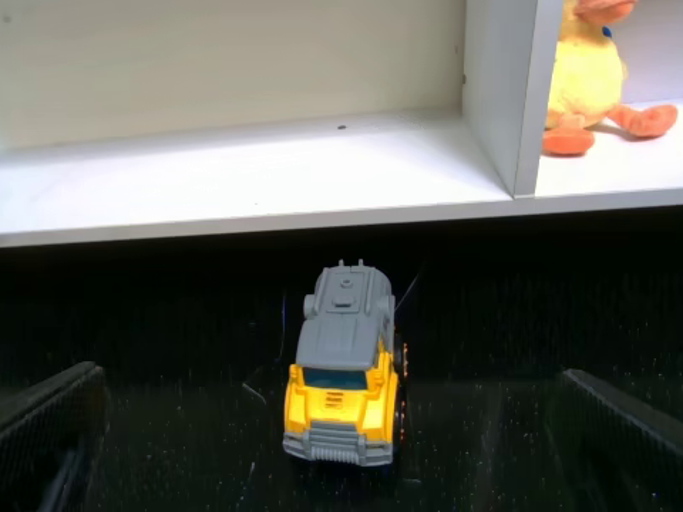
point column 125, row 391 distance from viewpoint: 12 in
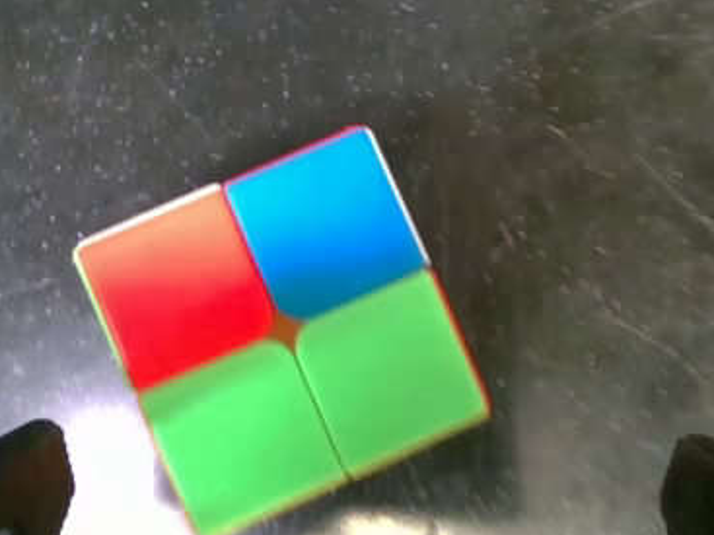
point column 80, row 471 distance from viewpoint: 6 in
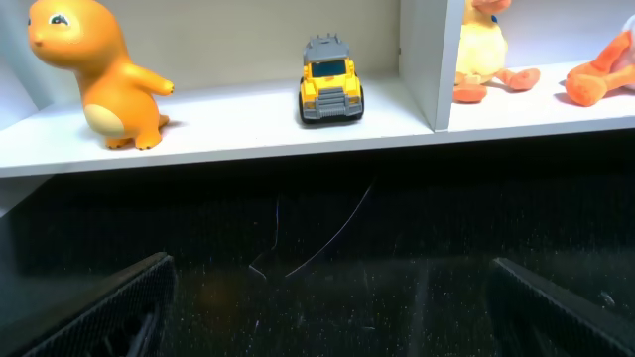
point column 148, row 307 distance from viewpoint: 3 in
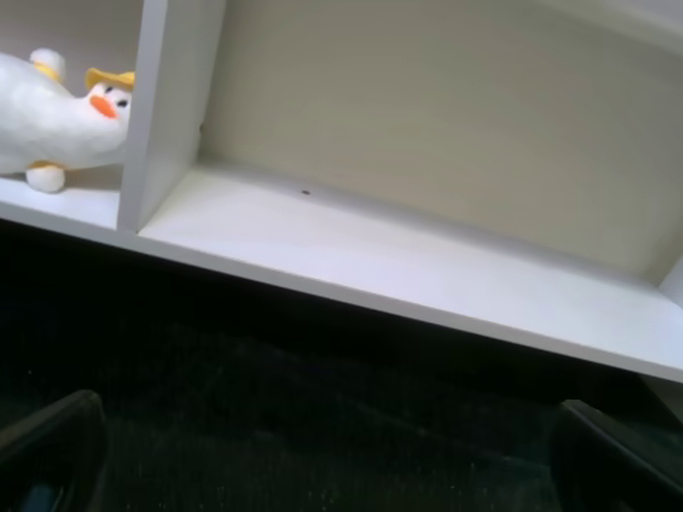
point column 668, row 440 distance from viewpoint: 18 in
